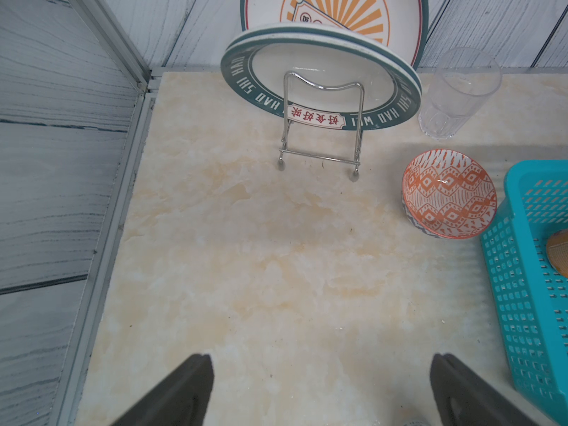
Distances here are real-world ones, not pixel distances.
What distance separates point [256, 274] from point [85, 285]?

around 25.7 cm

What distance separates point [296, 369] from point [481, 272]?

around 26.5 cm

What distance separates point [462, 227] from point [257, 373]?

around 30.3 cm

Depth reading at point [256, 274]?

around 31.5 cm

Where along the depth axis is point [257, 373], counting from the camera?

around 27.4 cm

